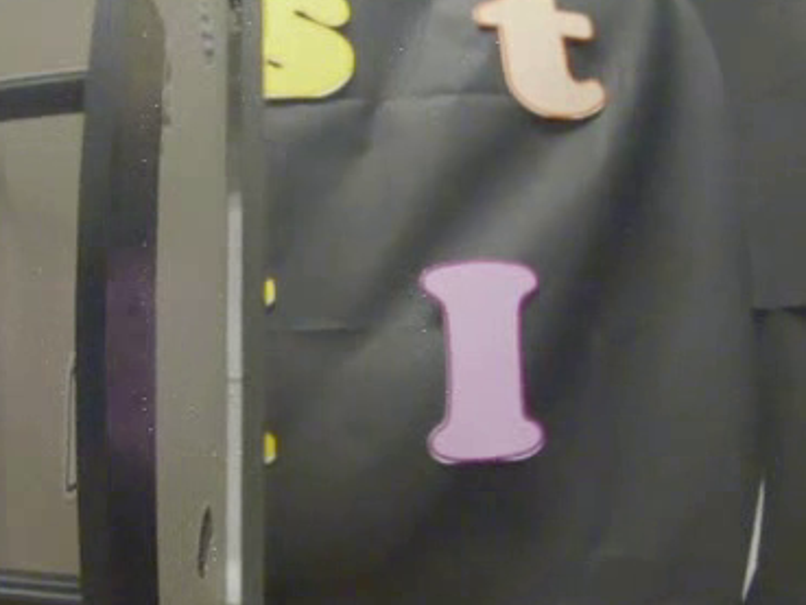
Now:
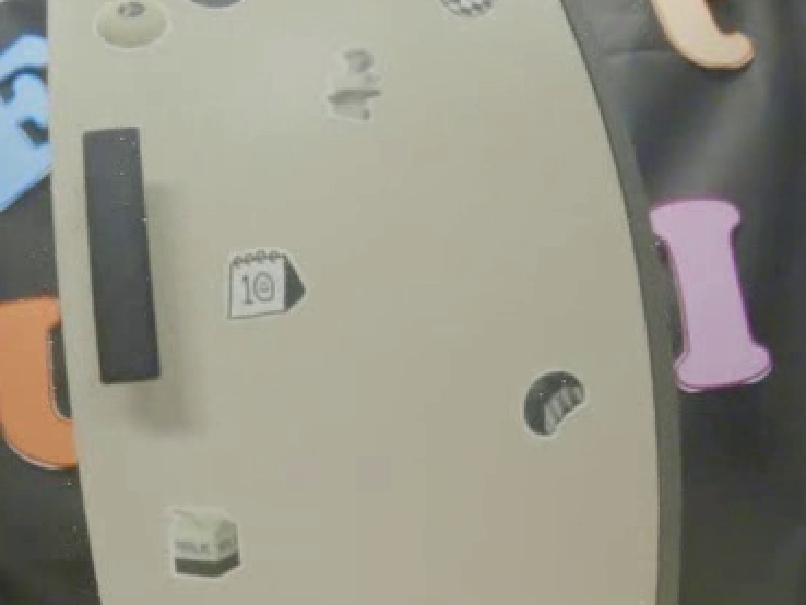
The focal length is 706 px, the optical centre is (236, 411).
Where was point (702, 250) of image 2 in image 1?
[483, 315]
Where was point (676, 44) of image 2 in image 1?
[513, 89]
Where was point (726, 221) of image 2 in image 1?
[519, 287]
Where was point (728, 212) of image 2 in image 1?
[524, 278]
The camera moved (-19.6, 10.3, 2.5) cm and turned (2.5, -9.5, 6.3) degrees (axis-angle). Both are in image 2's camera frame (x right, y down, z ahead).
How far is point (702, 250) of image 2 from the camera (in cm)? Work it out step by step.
Same point in image 1: (483, 315)
Lens distortion: too large to triangulate
Depth ≈ 79.3 cm
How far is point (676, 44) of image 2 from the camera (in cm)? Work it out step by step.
Same point in image 1: (513, 89)
Lens distortion: too large to triangulate
Depth ≈ 76.0 cm
